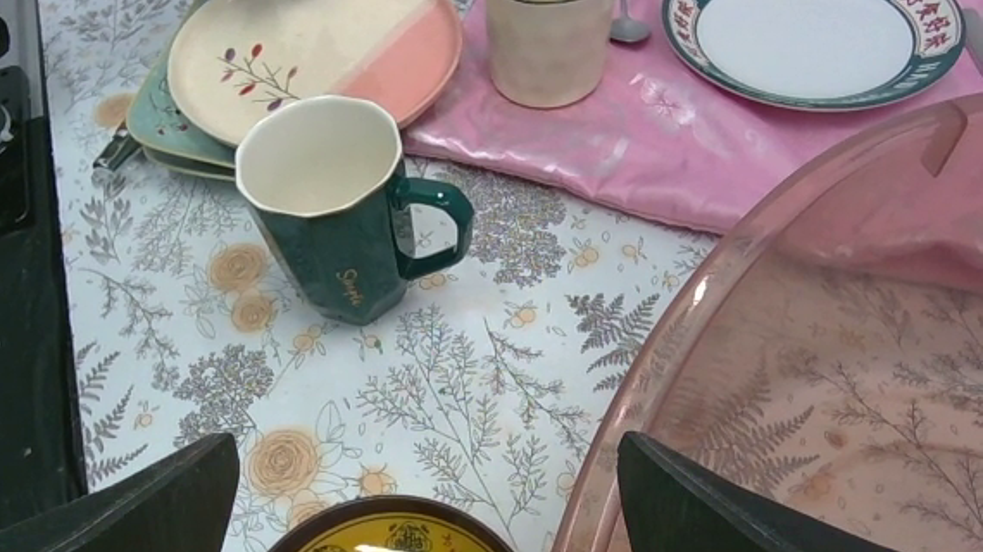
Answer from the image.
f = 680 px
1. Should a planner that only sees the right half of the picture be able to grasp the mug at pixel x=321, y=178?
no
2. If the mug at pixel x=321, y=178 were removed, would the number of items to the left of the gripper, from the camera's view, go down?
yes
